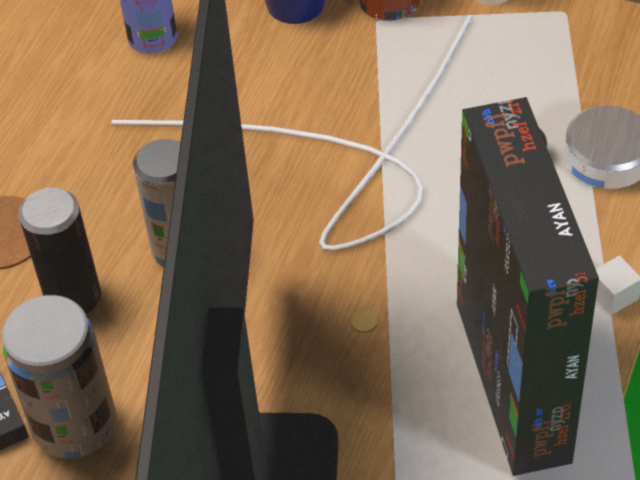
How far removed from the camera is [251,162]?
1623mm

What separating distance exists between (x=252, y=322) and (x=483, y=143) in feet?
1.102

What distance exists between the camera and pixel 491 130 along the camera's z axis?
1.278 meters

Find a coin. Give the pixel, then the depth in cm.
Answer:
(364,321), 149.5 cm

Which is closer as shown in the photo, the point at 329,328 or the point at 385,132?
the point at 329,328

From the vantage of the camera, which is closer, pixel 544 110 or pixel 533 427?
pixel 533 427

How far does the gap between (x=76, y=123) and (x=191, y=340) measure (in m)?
0.623

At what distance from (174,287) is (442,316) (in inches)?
20.39

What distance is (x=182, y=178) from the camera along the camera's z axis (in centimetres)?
107.2

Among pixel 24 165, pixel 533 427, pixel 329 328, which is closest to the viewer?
pixel 533 427

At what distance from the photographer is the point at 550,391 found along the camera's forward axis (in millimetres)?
1294

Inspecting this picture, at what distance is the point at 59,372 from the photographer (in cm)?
132.0

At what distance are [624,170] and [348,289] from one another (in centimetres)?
28.8

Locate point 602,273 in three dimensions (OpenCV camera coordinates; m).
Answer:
(0.255, 0.030, 1.477)

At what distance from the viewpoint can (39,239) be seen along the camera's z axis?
1.419 meters

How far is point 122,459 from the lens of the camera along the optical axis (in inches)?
55.88

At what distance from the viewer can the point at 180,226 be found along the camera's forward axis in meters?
1.047

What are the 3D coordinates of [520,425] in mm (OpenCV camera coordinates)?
(163, 151, 1326)
